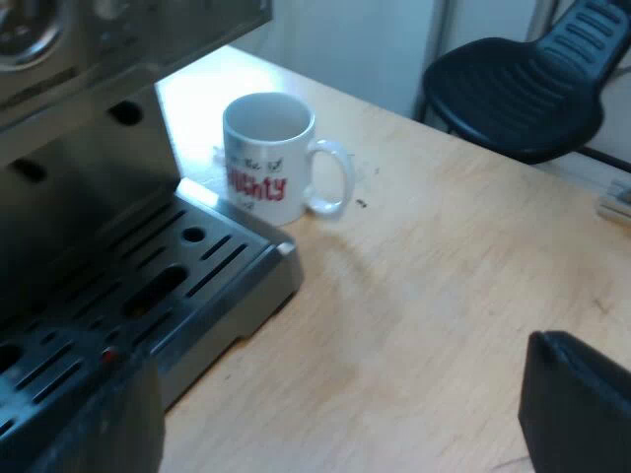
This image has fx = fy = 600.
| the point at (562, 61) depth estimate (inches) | 44.4 |
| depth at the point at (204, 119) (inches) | 26.3 |
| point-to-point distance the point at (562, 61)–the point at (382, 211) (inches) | 29.4 |
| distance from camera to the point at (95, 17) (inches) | 9.6 |
